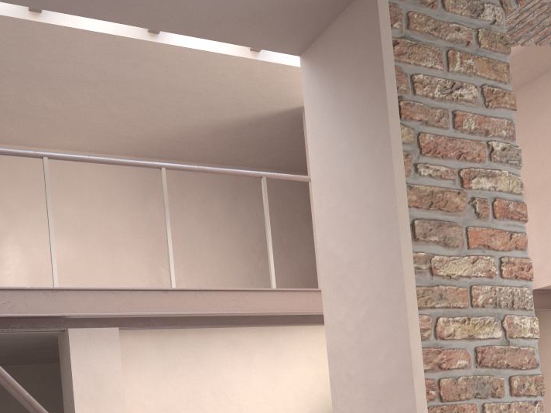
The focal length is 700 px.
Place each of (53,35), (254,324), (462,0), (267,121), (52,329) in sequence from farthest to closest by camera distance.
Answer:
1. (267,121)
2. (254,324)
3. (53,35)
4. (52,329)
5. (462,0)

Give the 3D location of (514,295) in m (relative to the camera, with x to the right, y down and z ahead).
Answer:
(0.64, 0.23, 1.89)

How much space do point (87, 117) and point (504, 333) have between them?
612 centimetres

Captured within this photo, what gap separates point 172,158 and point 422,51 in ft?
22.2

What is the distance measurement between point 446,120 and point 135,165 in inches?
154

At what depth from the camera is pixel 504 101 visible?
206 cm

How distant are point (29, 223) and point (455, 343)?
656cm

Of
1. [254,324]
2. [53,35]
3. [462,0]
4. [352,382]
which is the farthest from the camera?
[254,324]

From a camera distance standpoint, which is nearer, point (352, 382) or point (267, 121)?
point (352, 382)

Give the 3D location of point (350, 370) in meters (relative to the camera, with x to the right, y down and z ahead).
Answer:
(0.21, 0.44, 1.90)

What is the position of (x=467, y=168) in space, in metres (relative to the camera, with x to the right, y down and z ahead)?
(0.50, -0.09, 1.94)

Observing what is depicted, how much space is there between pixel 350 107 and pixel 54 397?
263 inches

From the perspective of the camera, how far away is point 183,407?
584cm

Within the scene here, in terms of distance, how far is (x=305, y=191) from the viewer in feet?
30.5

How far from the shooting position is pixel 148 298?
5270 millimetres

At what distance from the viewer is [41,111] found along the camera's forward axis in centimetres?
712

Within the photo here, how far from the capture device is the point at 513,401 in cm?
179

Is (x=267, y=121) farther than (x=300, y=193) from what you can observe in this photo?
No

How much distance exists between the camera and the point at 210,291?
5.52 meters

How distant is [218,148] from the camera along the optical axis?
836cm

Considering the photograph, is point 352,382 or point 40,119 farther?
point 40,119

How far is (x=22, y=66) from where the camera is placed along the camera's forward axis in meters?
6.32

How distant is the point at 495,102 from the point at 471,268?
18.9 inches
